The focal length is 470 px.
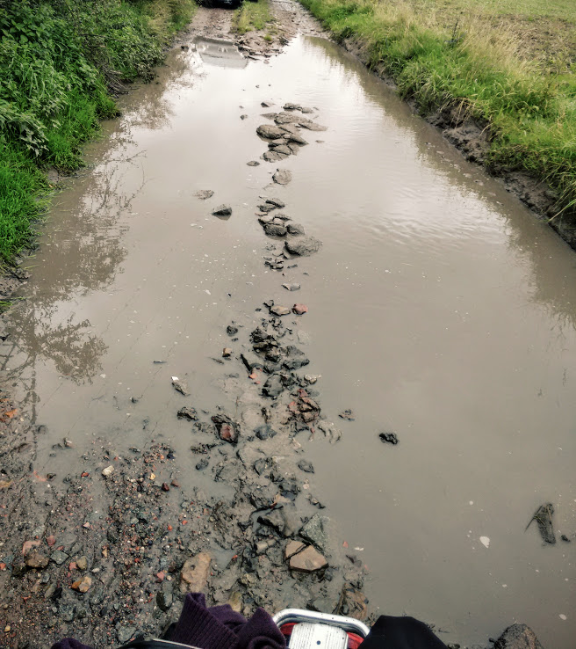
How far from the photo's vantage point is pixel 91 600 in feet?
7.80

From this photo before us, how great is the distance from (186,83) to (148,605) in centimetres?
1076

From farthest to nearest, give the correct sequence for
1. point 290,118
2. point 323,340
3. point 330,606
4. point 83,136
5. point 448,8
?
point 448,8 > point 290,118 > point 83,136 > point 323,340 > point 330,606

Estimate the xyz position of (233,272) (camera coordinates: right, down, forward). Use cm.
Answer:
(-58, -55, 495)

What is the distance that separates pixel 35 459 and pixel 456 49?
11.0 metres

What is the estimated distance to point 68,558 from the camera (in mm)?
2537

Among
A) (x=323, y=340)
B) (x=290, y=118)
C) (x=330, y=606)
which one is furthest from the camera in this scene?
(x=290, y=118)

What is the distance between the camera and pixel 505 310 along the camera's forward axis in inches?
191

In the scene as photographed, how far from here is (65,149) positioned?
644cm

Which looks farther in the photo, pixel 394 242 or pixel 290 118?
pixel 290 118

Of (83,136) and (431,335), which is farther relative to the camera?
(83,136)

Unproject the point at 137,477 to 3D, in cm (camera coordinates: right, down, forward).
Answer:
(-96, 97, 297)

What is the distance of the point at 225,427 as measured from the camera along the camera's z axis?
3.32 m

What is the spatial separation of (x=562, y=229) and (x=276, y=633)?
6296 mm

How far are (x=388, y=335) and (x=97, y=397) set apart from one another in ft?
8.40

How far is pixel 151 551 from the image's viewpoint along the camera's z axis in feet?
8.57

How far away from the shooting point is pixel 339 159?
302 inches

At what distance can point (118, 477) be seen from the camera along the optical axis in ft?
9.66

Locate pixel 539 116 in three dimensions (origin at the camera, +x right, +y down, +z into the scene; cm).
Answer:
(408, -337, 757)

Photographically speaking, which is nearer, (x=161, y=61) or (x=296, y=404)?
(x=296, y=404)

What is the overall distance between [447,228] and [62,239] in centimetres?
470

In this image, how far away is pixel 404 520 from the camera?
297cm

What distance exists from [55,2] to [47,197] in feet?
15.7
